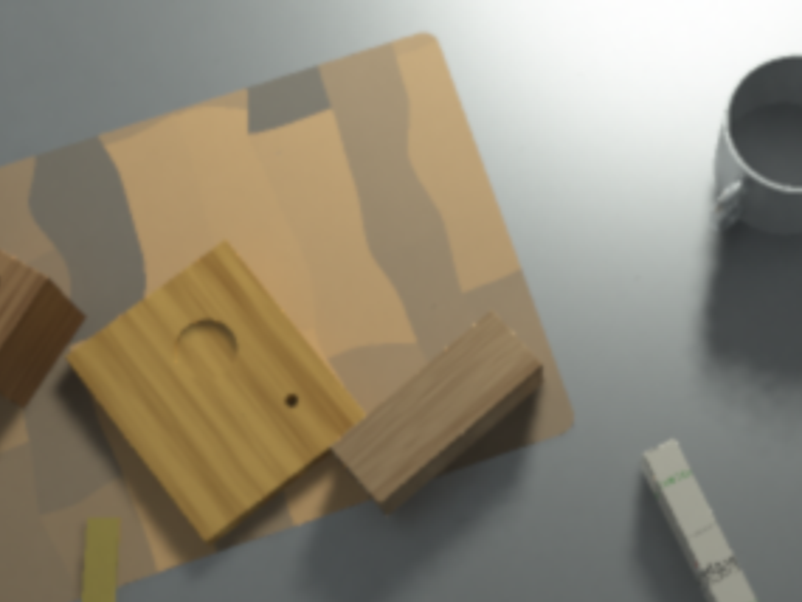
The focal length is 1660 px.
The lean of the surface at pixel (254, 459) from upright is 90°.
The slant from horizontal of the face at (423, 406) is 0°.
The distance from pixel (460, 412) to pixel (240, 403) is 13.4 cm.
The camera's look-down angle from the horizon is 72°.
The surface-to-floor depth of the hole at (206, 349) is 0.3 cm.
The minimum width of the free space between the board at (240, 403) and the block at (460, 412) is 0.5 cm.
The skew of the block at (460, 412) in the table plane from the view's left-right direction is 40°.
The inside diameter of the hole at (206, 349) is 3.7 cm.
